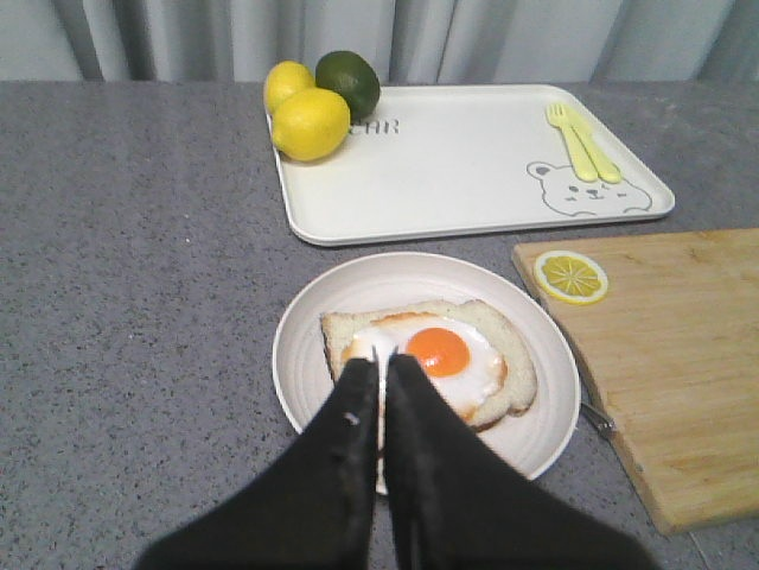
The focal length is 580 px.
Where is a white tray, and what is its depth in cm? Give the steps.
Location: (467, 159)
Endpoints: (279, 173), (623, 144)
Span in pixels = √((623 − 279)² + (173 − 144)²) = 345 px
Actual span ≈ 37.5 cm
Depth = focal length × actual span / span in pixels = 580 × 37.5 / 345 = 63.0 cm
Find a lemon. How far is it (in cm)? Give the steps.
Location: (571, 276)
Endpoints: (534, 264), (607, 289)
Span in pixels = √((607 − 534)² + (289 − 264)²) = 77 px
Actual span ≈ 6.1 cm
Depth = focal length × actual span / span in pixels = 580 × 6.1 / 77 = 45.9 cm
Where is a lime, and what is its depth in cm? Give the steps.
Location: (344, 71)
Endpoints: (323, 56), (375, 106)
Span in pixels = √((375 − 323)² + (106 − 56)²) = 72 px
Actual span ≈ 7.5 cm
Depth = focal length × actual span / span in pixels = 580 × 7.5 / 72 = 60.4 cm
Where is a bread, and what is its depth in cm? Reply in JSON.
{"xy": [512, 400], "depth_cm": 37.1}
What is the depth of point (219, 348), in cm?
39.6
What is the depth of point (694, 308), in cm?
46.7
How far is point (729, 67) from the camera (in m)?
0.85
